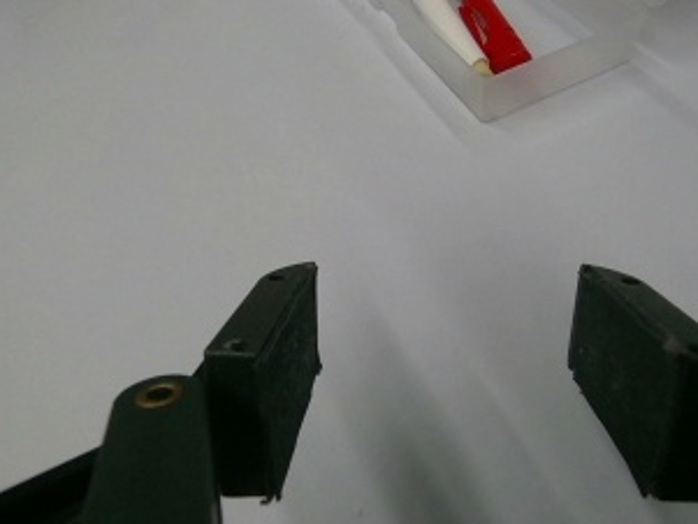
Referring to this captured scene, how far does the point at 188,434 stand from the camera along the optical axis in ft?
0.20

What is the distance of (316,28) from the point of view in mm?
232

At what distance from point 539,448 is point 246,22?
0.738 feet

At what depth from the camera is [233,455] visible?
0.07 metres

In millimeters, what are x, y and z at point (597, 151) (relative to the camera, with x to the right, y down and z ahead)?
(84, -37, 164)

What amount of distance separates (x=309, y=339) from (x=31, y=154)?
0.600 ft

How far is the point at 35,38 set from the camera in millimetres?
269

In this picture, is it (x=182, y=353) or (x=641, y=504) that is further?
(x=182, y=353)

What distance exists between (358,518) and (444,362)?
43 mm

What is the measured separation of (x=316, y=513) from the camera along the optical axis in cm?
12.0

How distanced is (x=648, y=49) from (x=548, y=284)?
0.12m

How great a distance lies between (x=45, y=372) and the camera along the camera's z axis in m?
0.16

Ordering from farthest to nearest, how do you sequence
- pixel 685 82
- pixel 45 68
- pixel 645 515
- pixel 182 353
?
pixel 45 68 → pixel 685 82 → pixel 182 353 → pixel 645 515

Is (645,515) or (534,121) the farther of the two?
(534,121)

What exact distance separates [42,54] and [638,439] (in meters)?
0.30

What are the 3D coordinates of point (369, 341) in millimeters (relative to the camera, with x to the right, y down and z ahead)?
(6, 22, 141)

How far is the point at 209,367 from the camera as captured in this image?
7.0cm

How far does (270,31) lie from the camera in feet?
0.78

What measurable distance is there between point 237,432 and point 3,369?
0.412 feet

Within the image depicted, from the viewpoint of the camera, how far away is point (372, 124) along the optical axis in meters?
0.19

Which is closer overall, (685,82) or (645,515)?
(645,515)

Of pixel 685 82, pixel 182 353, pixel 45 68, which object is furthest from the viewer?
pixel 45 68

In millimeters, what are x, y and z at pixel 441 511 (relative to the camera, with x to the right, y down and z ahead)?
(21, 58, 114)
